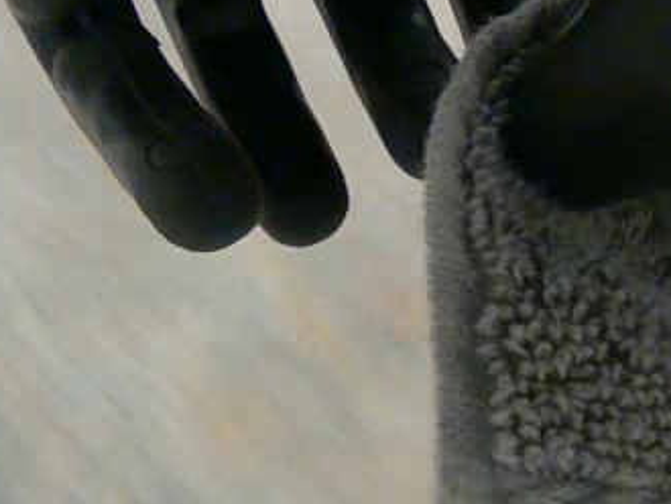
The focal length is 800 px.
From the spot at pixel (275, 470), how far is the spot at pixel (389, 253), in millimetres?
about 168 mm

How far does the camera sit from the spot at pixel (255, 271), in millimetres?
about 569 mm

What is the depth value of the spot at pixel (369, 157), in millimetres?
about 567 mm

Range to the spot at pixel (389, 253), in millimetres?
about 560 mm

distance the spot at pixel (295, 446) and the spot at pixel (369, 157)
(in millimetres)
about 207 mm

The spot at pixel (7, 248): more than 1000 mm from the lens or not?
no

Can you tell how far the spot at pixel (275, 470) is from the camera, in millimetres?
about 552 mm

